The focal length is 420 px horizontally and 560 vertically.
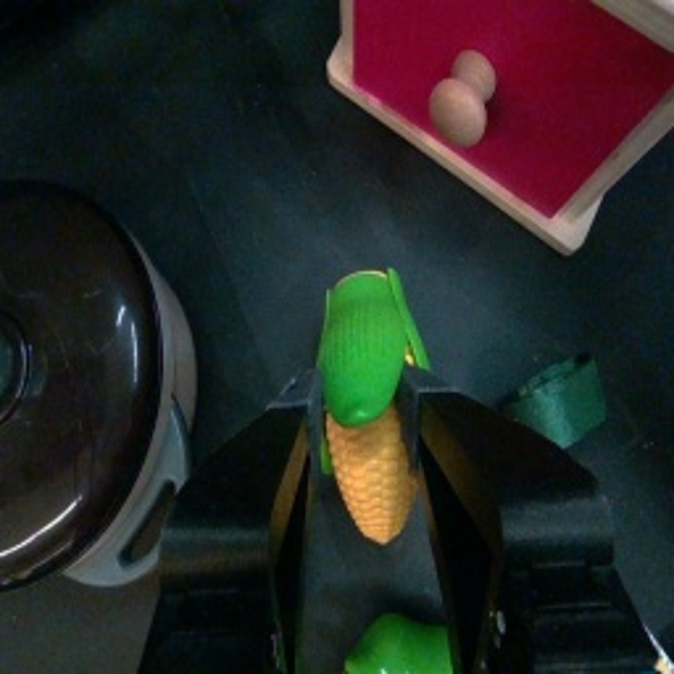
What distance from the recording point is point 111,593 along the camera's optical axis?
7.90 inches

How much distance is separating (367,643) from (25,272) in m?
0.167

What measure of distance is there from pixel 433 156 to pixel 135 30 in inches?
7.30

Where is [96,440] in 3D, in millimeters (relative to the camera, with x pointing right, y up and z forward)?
(-82, -27, 138)

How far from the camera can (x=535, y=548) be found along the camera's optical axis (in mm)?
71

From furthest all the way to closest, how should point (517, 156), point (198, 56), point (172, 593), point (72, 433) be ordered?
point (198, 56)
point (517, 156)
point (72, 433)
point (172, 593)

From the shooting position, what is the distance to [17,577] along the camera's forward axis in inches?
5.34

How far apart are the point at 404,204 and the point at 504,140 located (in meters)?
0.056

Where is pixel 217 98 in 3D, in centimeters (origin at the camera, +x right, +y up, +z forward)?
(-7.0, 10.1, 23.5)

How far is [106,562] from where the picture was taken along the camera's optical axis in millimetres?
150

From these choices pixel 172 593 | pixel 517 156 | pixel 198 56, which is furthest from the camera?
pixel 198 56

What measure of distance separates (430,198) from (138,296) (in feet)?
0.486

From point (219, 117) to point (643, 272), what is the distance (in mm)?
236

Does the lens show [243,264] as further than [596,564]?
Yes

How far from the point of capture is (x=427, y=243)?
0.218m

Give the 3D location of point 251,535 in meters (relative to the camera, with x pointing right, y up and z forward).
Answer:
(-0.015, -0.026, 0.071)

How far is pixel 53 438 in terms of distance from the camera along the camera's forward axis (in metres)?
0.137

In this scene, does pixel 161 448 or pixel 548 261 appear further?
pixel 548 261

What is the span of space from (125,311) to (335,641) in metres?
0.144

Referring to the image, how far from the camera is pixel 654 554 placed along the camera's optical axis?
0.623 feet

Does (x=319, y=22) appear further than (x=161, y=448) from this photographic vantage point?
Yes

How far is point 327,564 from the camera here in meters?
0.199

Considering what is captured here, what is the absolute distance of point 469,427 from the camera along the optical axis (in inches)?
3.78
